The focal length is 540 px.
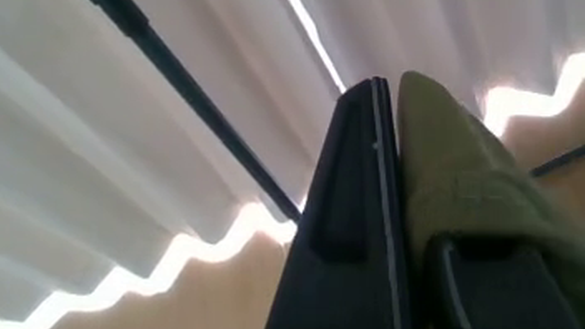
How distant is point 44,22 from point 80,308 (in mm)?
832

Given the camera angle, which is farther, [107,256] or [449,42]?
[107,256]

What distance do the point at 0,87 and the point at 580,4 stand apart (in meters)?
1.021

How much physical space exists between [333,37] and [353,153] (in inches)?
32.78

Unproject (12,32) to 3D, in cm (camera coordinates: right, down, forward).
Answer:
(-39.0, -18.7, 79.7)

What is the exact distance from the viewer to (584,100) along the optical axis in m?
1.101

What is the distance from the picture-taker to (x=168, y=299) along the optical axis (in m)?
1.316

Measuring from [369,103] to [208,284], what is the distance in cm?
123.2

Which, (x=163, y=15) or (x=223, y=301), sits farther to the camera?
(x=223, y=301)

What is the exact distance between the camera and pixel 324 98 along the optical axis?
3.298 ft

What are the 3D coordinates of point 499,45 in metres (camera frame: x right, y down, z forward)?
(0.401, -0.231, 1.011)

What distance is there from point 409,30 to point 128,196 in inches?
26.43

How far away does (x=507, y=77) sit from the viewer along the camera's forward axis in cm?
109.0

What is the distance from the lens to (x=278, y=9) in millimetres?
846

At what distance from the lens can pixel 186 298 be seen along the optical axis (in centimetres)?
129.6

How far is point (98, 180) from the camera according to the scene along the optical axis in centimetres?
113.1

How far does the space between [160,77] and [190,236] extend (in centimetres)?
51.7

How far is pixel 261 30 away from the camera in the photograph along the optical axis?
0.892m

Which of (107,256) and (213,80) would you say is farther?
(107,256)

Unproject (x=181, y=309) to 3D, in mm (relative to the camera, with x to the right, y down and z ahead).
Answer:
(-243, 323, 1287)

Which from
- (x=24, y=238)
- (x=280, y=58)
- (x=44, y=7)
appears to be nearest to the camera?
(x=44, y=7)

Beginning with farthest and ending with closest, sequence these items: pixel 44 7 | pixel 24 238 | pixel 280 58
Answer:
pixel 24 238
pixel 280 58
pixel 44 7

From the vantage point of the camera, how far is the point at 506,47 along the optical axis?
1.015 metres
